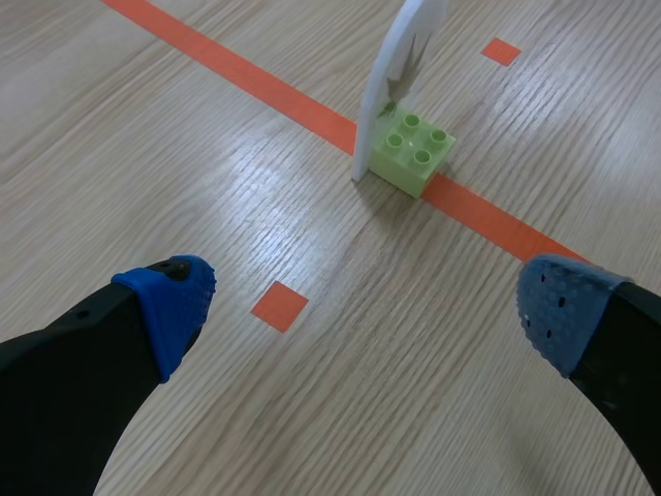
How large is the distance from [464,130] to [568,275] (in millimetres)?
163

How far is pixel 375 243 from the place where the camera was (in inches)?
8.06

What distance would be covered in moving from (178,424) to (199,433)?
0.035 ft

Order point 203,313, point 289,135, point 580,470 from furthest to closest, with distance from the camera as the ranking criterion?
1. point 289,135
2. point 580,470
3. point 203,313

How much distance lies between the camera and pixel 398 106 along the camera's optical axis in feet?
0.65

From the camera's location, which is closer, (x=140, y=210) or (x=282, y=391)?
(x=282, y=391)

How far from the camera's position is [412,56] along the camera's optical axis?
0.578 feet

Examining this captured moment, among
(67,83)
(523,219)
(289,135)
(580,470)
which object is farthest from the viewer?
(67,83)

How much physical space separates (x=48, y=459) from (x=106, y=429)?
0.044ft

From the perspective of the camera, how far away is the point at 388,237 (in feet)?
0.68

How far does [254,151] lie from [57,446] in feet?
0.61

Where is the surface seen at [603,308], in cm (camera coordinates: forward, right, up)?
(7.9, 5.3, -1.0)

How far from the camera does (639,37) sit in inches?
10.09

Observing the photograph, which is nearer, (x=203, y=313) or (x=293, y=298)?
(x=203, y=313)

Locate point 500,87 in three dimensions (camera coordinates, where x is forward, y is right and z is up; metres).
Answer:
(0.243, 0.100, 0.102)

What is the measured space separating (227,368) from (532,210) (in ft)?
0.56

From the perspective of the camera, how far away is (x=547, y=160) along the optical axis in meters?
0.22

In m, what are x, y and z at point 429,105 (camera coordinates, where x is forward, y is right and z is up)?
(0.239, 0.056, 0.089)

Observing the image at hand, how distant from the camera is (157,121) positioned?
240 millimetres

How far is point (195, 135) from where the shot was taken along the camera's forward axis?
0.23m

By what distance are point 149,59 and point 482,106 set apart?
21.2 cm

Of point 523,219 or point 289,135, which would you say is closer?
point 523,219

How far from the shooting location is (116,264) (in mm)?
204
